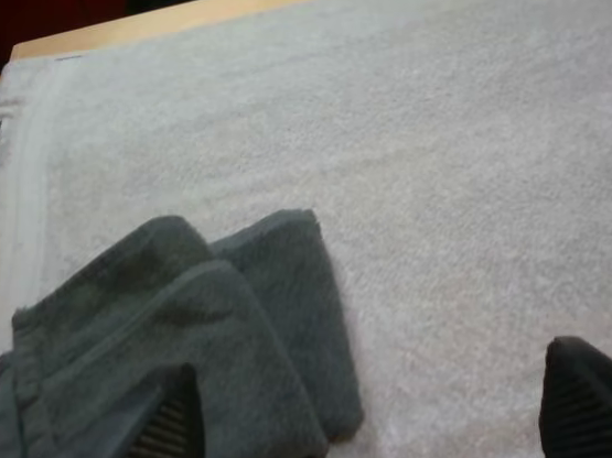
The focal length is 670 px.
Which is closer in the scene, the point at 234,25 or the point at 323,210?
the point at 323,210

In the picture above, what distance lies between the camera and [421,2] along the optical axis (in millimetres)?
486

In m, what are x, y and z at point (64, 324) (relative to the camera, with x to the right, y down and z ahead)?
(-0.112, 0.044, 0.320)

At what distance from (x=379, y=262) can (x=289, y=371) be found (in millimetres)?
86

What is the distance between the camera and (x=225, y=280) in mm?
292

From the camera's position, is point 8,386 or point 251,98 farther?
point 251,98

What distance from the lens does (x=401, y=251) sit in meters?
0.334

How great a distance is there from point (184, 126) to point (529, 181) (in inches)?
8.72

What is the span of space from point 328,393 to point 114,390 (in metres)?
0.089

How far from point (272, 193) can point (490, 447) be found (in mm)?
186

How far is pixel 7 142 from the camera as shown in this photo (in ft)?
1.538

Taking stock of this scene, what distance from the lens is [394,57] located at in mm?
449

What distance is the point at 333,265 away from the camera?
1.104 feet

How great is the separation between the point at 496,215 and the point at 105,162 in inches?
9.65

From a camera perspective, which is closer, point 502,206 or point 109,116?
point 502,206

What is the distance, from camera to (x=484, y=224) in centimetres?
33.5

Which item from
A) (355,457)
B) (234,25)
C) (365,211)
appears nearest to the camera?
(355,457)

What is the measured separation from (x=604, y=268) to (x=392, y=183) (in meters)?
0.119

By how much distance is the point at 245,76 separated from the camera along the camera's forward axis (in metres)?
0.468

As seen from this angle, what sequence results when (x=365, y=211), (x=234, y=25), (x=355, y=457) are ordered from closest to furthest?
(x=355, y=457)
(x=365, y=211)
(x=234, y=25)

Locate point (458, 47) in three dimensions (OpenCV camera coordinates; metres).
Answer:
(0.101, -0.120, 0.442)

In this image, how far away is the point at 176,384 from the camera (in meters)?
0.096

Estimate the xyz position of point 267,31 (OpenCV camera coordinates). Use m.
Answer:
(-0.028, -0.147, 0.503)
